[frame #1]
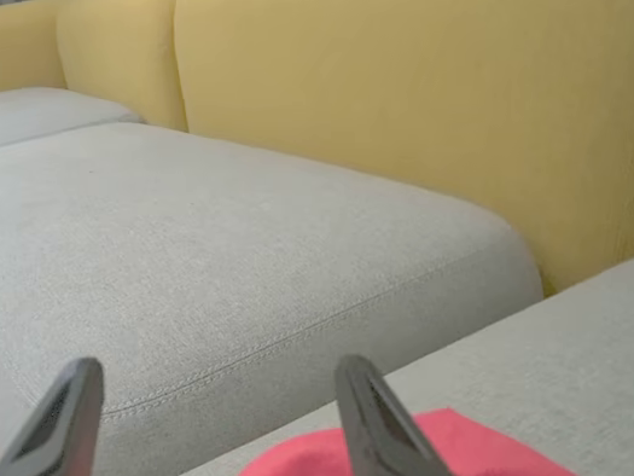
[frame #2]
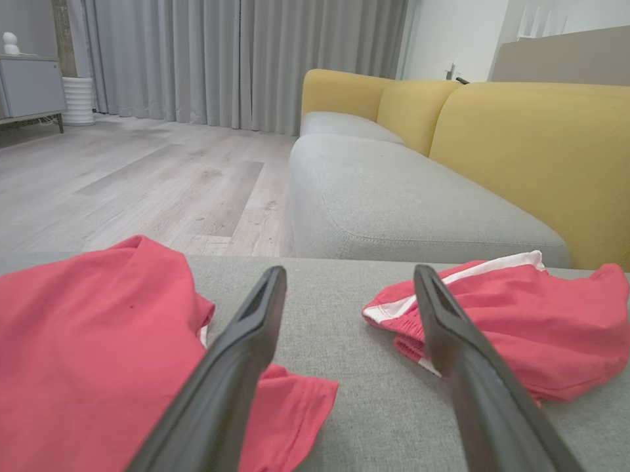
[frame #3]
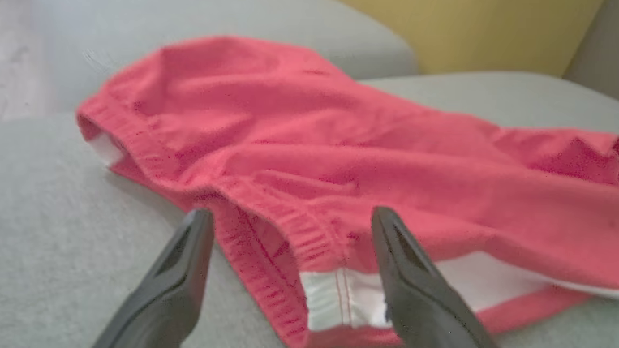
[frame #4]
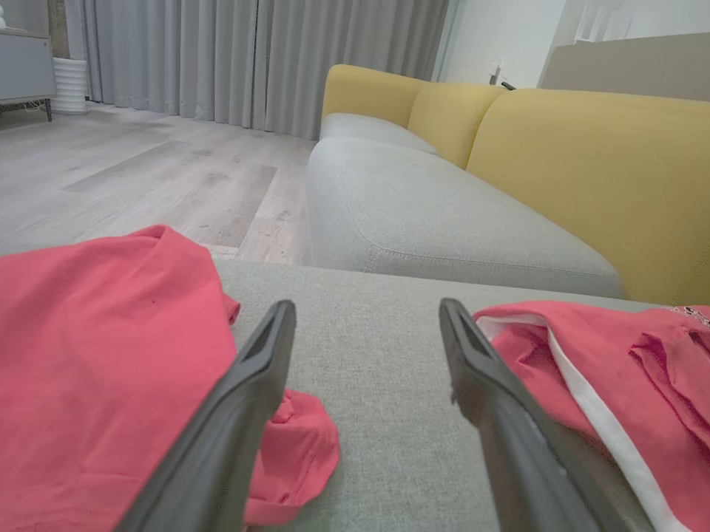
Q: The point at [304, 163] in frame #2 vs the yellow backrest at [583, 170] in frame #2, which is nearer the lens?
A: I'd say the yellow backrest at [583, 170] in frame #2.
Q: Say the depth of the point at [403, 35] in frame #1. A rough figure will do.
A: Close to 824 millimetres.
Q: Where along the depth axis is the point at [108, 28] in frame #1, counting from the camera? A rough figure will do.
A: Maybe 1778 millimetres.
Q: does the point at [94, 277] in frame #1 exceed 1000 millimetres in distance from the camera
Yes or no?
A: no
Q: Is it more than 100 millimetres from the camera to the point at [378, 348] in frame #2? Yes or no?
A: yes
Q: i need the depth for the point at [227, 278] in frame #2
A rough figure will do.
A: Around 331 millimetres.
